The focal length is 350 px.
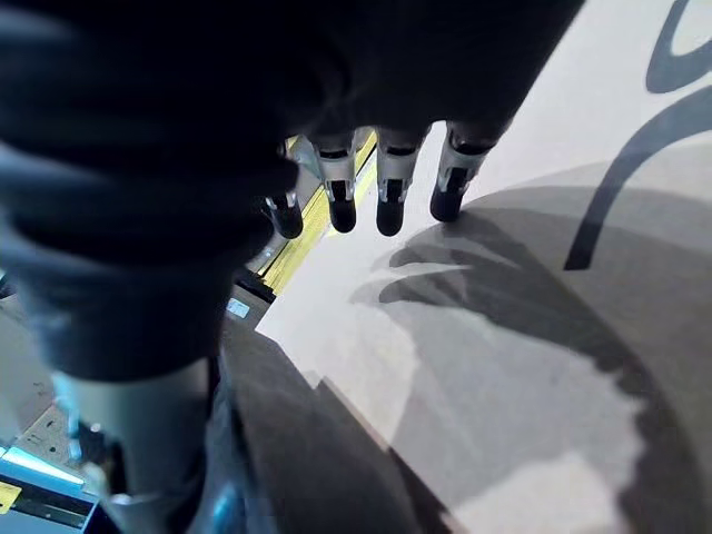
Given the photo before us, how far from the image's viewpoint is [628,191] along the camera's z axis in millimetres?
110

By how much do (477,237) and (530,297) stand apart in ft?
0.159

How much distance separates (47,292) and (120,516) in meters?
0.070

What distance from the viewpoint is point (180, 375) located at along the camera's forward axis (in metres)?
0.073

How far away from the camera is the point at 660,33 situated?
0.447 feet

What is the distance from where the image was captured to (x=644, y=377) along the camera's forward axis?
0.080m

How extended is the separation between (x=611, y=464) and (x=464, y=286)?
0.081m

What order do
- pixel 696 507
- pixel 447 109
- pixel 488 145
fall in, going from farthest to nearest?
pixel 488 145, pixel 447 109, pixel 696 507

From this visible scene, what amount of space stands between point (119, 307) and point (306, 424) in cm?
8.5

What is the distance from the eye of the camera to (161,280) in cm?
6.1

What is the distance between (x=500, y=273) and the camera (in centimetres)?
13.5

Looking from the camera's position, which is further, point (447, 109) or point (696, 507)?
point (447, 109)

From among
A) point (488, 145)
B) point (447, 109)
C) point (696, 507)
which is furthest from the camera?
point (488, 145)

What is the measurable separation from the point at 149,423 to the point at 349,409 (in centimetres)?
10.2

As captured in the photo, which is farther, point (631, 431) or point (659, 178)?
point (659, 178)

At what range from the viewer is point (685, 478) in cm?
6.4

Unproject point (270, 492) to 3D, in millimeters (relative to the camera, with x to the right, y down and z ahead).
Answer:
(-16, 51, 87)

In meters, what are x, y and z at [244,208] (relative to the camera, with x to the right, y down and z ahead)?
(-0.018, -0.014, 0.067)

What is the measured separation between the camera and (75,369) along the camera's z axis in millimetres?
67

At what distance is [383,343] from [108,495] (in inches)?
4.64

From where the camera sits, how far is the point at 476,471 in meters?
0.100

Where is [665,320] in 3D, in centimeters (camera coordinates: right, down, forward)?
(7.6, 0.9, 8.2)

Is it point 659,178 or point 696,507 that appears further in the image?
point 659,178
